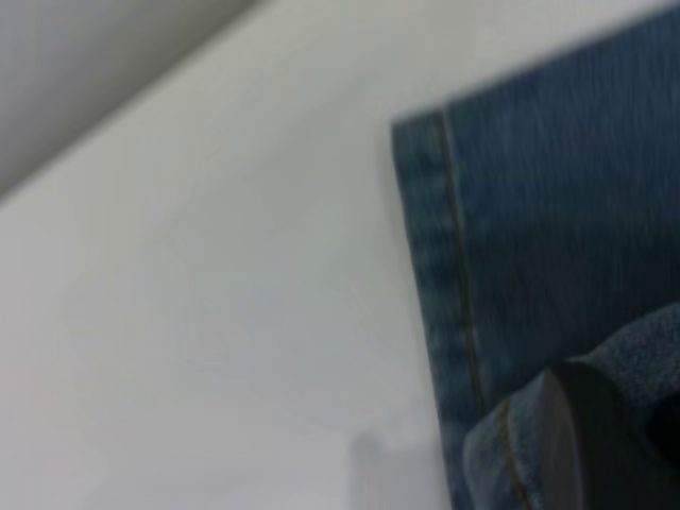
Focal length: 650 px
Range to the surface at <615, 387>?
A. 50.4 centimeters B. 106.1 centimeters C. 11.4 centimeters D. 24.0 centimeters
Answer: C
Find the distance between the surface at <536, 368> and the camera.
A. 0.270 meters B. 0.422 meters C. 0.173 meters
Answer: C
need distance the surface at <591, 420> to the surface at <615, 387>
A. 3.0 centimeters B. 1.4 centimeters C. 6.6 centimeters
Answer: B
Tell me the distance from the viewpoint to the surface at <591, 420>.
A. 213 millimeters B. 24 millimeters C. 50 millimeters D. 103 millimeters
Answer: D
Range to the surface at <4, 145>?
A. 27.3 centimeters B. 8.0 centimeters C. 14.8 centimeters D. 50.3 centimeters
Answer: A
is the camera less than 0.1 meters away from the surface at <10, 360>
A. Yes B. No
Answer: B
